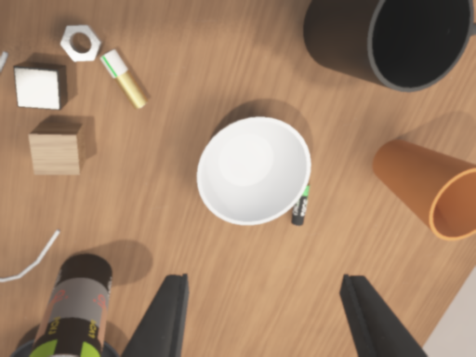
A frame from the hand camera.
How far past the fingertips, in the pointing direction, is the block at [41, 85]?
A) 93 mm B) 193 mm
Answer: B) 193 mm
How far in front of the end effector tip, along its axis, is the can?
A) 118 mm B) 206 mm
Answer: A) 118 mm
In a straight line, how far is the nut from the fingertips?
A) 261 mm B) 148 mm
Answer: A) 261 mm
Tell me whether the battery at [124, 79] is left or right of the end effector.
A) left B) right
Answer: A) left
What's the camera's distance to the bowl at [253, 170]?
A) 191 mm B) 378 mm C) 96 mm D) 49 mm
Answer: B) 378 mm
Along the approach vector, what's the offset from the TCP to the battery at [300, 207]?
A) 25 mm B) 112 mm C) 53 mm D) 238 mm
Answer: D) 238 mm
